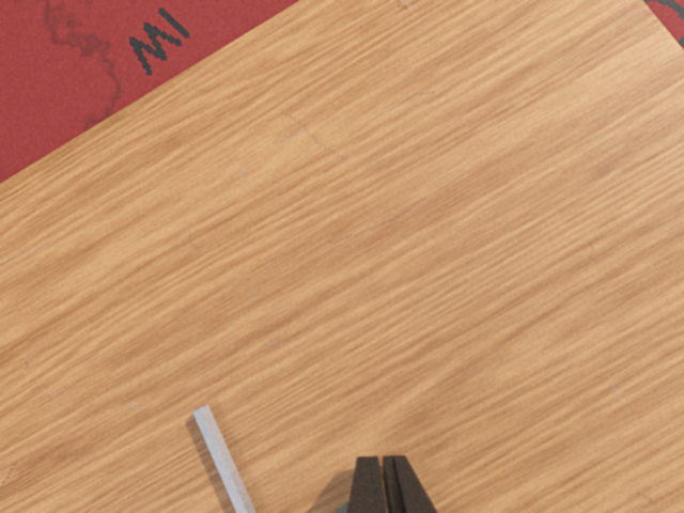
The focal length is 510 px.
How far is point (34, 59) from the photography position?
5.94 inches

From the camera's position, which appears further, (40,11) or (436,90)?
(40,11)

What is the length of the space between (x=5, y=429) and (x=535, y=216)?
0.14 metres

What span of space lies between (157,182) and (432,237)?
0.07 metres

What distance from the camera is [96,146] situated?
0.14 meters

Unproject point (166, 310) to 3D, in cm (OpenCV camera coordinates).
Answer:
(-4.5, 1.4, 13.1)

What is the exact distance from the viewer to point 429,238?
4.88 inches

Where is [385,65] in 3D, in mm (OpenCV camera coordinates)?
(11, -50, 133)

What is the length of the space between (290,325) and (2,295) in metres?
0.08

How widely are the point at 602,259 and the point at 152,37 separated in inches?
5.31

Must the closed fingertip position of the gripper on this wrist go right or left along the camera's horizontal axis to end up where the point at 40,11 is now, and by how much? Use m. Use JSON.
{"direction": "left", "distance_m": 0.100}

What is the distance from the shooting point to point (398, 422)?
118 mm

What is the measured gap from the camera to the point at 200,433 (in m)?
0.12

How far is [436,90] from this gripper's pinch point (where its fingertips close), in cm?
9.3

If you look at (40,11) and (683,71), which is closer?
(683,71)

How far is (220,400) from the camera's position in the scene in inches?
4.92

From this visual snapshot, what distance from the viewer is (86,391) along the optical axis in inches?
5.13

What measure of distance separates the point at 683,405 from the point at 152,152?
143 mm

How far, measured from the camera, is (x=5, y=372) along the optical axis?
134 mm

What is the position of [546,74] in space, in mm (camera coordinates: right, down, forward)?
(51, -46, 127)

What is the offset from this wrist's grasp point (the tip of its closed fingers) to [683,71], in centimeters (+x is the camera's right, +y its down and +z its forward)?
(7.4, -9.2, 0.8)

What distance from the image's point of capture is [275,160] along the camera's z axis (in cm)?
13.3

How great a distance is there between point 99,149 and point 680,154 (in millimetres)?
149
